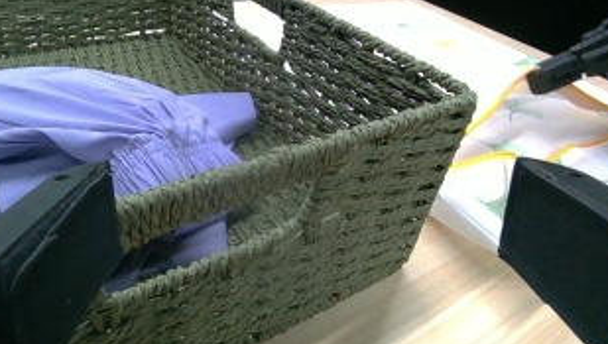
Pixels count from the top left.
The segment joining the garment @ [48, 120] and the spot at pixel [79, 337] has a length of 4.2 inches.
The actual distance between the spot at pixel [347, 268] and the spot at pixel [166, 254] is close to 3.7 inches.
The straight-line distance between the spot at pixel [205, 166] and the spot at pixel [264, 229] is 2.2 inches.
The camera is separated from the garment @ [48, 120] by 7.5 inches.
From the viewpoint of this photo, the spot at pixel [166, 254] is 8.5 inches away.
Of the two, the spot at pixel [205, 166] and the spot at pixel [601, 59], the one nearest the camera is the spot at pixel [205, 166].
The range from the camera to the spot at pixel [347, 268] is 8.8 inches.
